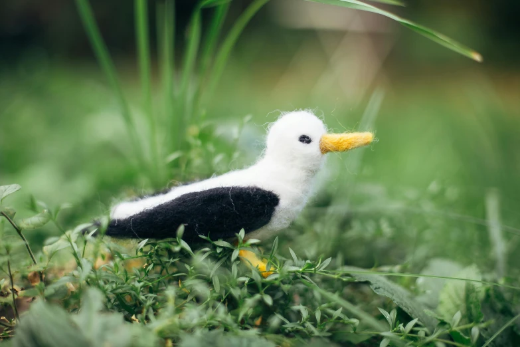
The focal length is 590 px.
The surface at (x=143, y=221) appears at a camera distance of 199 millimetres.
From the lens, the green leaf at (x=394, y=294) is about 209 millimetres away.
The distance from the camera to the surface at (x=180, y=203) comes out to 199 millimetres.
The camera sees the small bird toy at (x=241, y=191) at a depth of 202 millimetres.
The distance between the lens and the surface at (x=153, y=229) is 201 millimetres.
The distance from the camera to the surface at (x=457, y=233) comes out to 304 millimetres.
